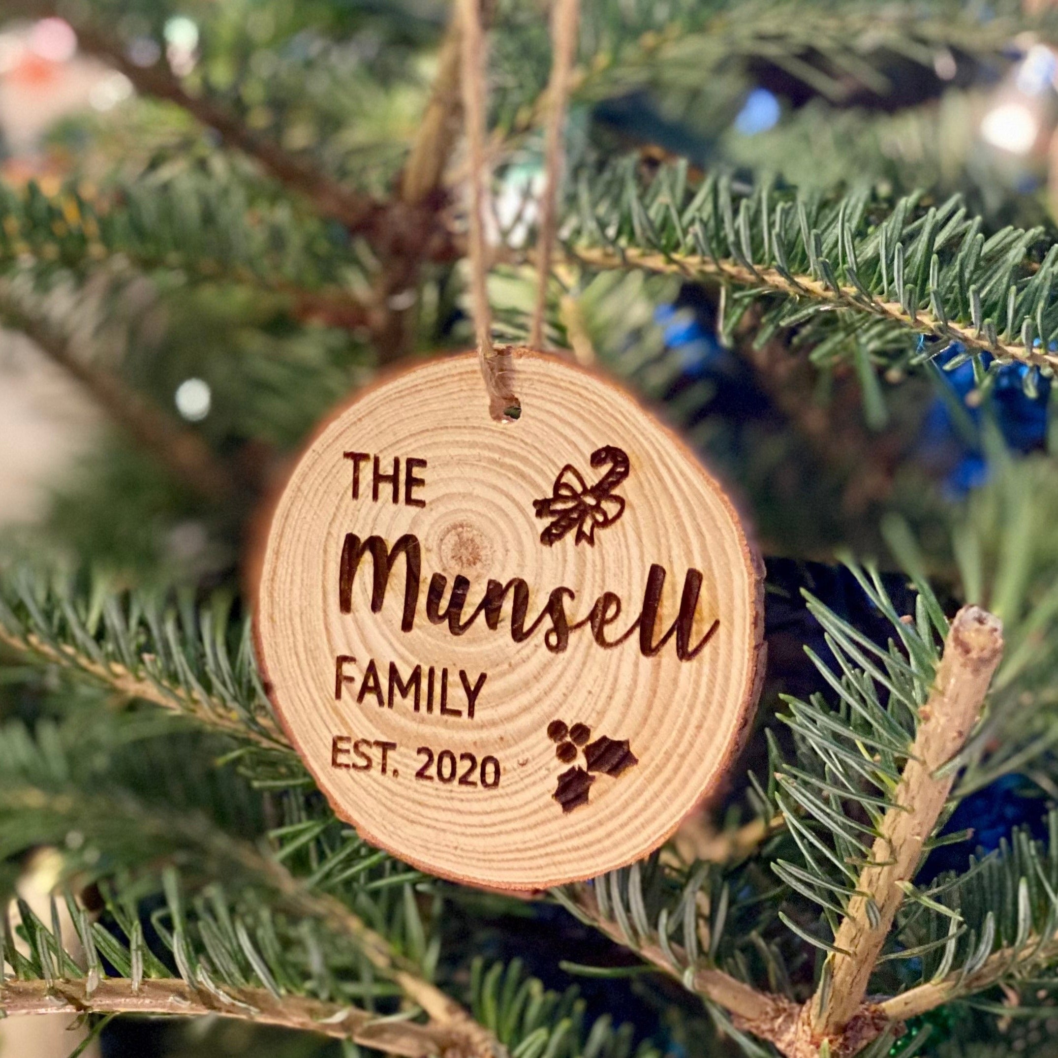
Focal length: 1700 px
<question>Let me know the depth of the round wooden ornament at column 510, row 624. Answer in a sentence.</question>
<answer>The distance from the camera to the round wooden ornament at column 510, row 624 is 26.2 cm.</answer>
<question>Let me know the depth of the "munsell" script engraving at column 518, row 602. Answer in a sentence.</question>
<answer>The distance from the camera to the "munsell" script engraving at column 518, row 602 is 26.2 cm.</answer>
<question>Let me know the depth of the bow engraving at column 584, row 499. Answer in a sentence.</question>
<answer>The distance from the camera to the bow engraving at column 584, row 499 is 25.9 cm.</answer>
<question>Let me know the depth of the brown branch at column 235, row 133. Answer in a sentence.</question>
<answer>The distance from the camera to the brown branch at column 235, row 133 is 35.4 cm.</answer>
<question>Let me know the depth of the spot at column 130, row 418. Answer in a sentence.</question>
<answer>The distance from the camera to the spot at column 130, row 418 is 47.7 cm.</answer>
<question>Let me know the depth of the pine tree branch at column 905, row 822. Answer in a sentence.</question>
<answer>The distance from the camera to the pine tree branch at column 905, row 822 is 23.5 cm.</answer>
<question>what's the real distance the "munsell" script engraving at column 518, row 602 to the pine tree branch at column 905, row 822
Answer in a sentence.</question>
<answer>A string stretched from the "munsell" script engraving at column 518, row 602 to the pine tree branch at column 905, row 822 would measure 6.7 cm.</answer>
